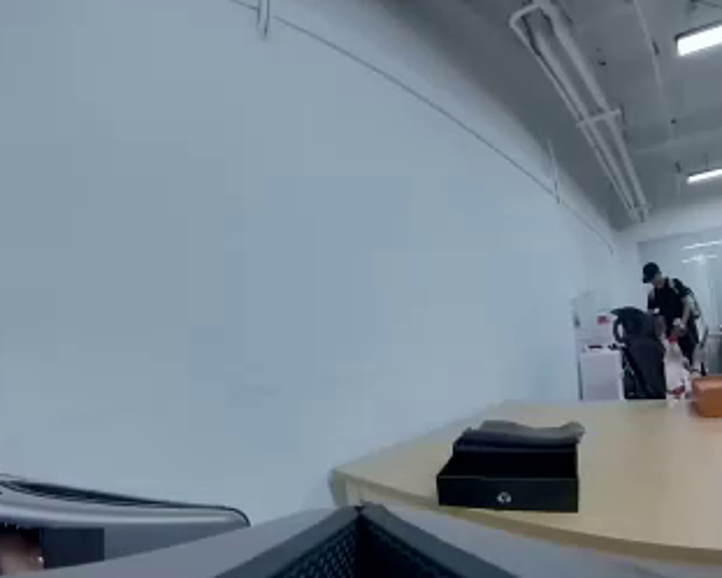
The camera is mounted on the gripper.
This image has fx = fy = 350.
**Measure the box located at column 509, row 470 to the spot at column 421, row 265, straight line. Roughly is fine. Say it as you would aloud.**
Seventy-six centimetres.

**Measure the spot at column 105, row 147 to the spot at column 551, row 518, straight line. Roughly is fine. Say it as you would aloud.**
One hundred six centimetres.

**Measure the spot at column 330, row 326 to the spot at column 549, row 268, straight line. Roughly is fine. Say it as you would aloud.**
One hundred eighty centimetres.

**Measure the spot at column 470, row 168 to the spot at column 630, row 186, straight line. Roughly is fine. Say it as you would aloud.**
Three hundred thirty-six centimetres.

**From the camera, how far is the box located at column 509, row 470? Roughly is fine. Say it as you would aloud.**
Sixty centimetres.

